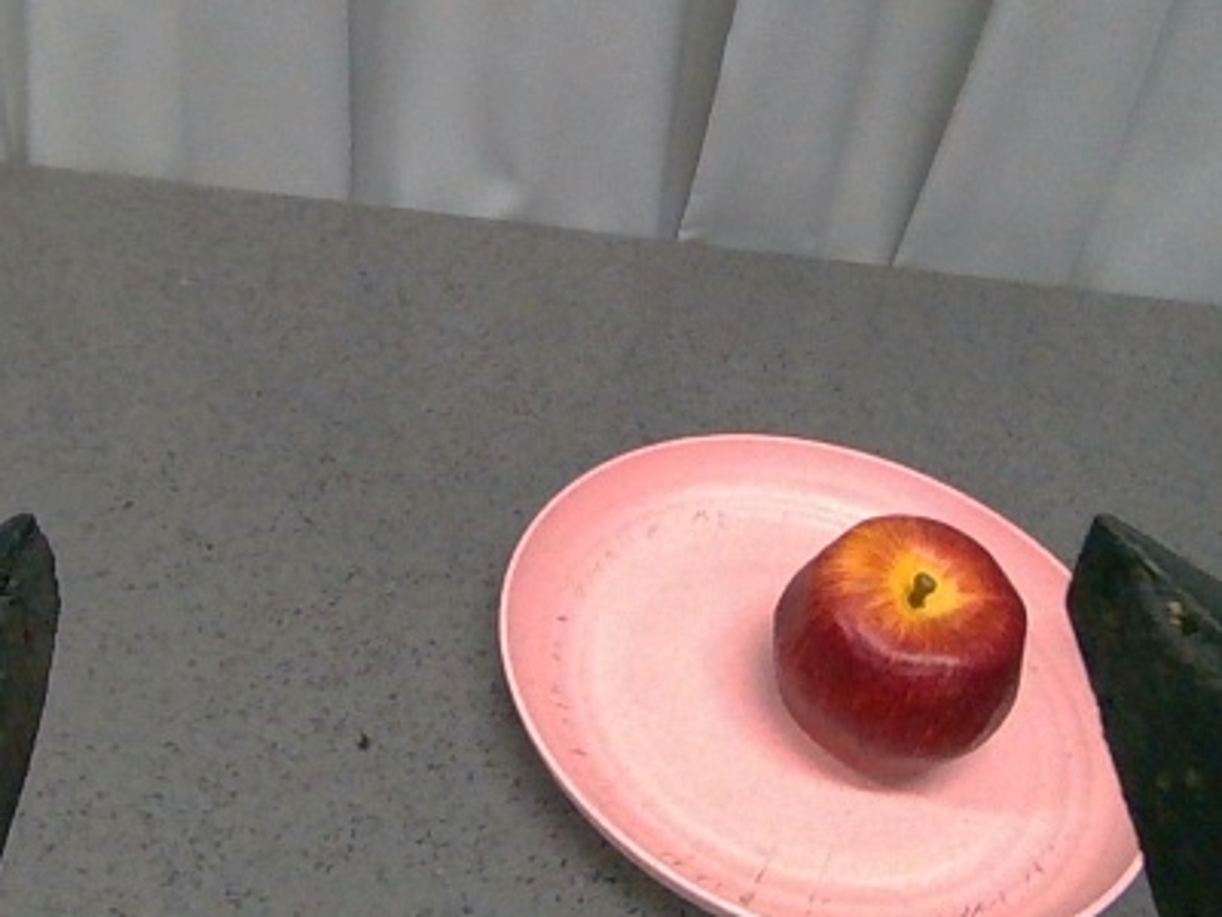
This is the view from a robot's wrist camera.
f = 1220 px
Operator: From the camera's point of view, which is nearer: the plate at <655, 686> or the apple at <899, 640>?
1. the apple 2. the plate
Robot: 1. the apple
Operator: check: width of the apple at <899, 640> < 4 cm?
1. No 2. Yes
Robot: 1. No
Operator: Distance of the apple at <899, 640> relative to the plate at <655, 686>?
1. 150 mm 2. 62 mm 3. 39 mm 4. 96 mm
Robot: 4. 96 mm
